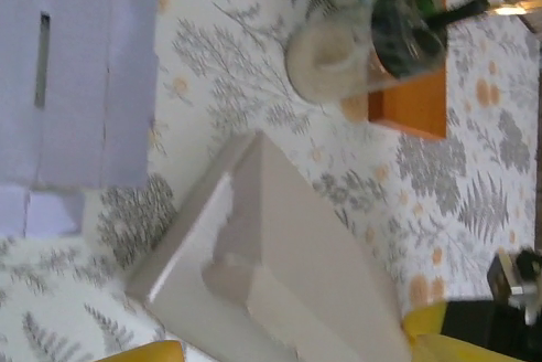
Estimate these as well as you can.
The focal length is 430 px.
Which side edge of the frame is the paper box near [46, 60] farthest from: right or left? right
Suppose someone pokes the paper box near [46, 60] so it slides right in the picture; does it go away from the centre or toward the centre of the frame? toward the centre
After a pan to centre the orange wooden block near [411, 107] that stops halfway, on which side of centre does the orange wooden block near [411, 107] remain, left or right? right
